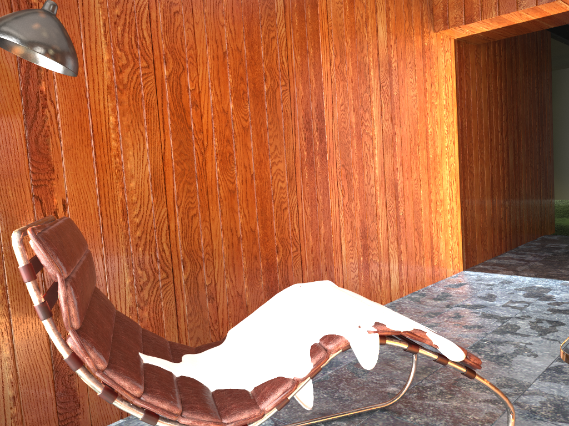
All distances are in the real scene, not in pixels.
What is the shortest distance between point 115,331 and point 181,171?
970mm

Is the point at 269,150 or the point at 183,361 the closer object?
the point at 183,361

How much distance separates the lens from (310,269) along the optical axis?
2832 millimetres

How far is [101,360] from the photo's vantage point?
110 centimetres

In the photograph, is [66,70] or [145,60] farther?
[145,60]

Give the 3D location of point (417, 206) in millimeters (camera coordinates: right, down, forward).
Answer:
(989, -52, 3676)

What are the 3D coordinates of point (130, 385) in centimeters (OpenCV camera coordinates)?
(-35, 39, 112)

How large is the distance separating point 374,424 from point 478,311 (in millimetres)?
1543

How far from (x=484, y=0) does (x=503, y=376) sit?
2679 millimetres

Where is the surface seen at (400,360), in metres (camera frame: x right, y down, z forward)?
(0.57, 0.73, 2.41)

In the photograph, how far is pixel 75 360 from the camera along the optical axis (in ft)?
3.59

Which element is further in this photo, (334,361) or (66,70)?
(334,361)

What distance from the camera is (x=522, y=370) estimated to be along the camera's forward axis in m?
2.21

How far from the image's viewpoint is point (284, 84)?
2.66 meters

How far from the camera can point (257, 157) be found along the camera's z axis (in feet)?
8.30

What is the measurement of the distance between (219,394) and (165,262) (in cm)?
94

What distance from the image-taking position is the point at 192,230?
225 cm

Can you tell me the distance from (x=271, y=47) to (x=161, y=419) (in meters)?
1.98

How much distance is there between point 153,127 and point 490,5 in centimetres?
271

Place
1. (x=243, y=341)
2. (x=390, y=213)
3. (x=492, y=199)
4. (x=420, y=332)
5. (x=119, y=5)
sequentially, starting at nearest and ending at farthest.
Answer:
(x=420, y=332) < (x=243, y=341) < (x=119, y=5) < (x=390, y=213) < (x=492, y=199)

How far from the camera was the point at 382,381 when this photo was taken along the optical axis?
219 centimetres

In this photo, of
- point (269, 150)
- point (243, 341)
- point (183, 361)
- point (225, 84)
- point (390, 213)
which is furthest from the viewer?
point (390, 213)

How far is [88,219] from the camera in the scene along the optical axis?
1907 mm
